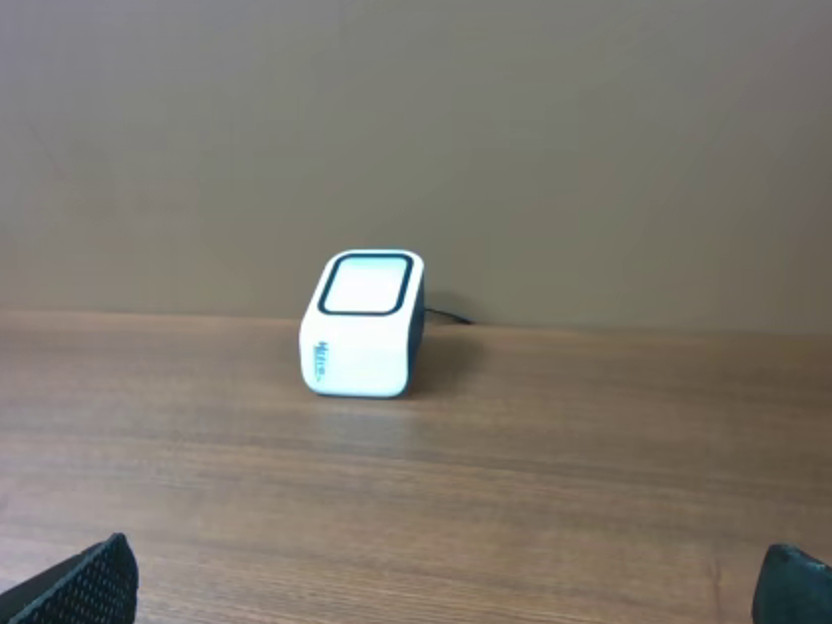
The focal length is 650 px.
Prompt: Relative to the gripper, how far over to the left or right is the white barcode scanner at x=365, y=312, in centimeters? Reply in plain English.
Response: The lateral move that lines the hand up with the white barcode scanner at x=365, y=312 is 6.8 centimeters left.

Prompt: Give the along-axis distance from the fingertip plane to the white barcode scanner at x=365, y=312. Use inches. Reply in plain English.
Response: In the gripper's forward direction, the gap from the tips to the white barcode scanner at x=365, y=312 measures 16.2 inches.

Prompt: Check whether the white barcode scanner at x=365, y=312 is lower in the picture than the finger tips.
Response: No.

